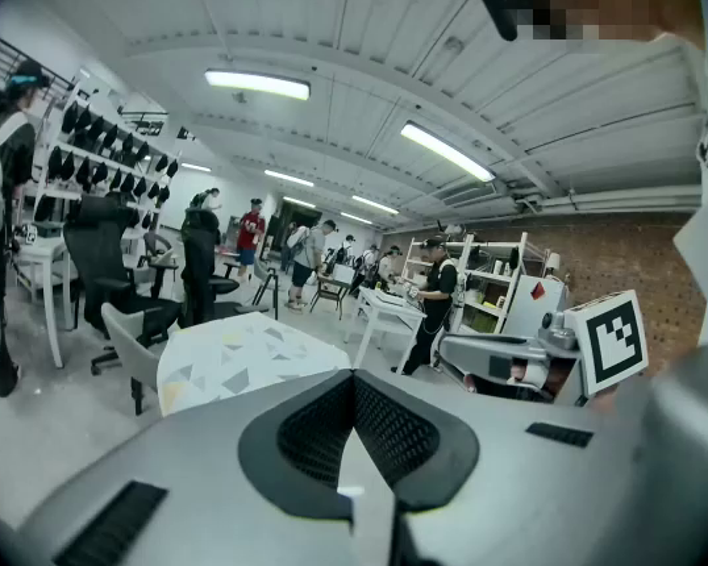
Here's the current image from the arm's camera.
1. Where in the image do you see the tablecloth, and how far from the camera (in m)?
(245,350), 0.69m
2. What's the distance between the spot at (457,177) and the spot at (338,190)?
3.09m
3. Quick one: depth of the spot at (537,236)?
2.23m
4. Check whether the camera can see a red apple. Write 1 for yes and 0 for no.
0
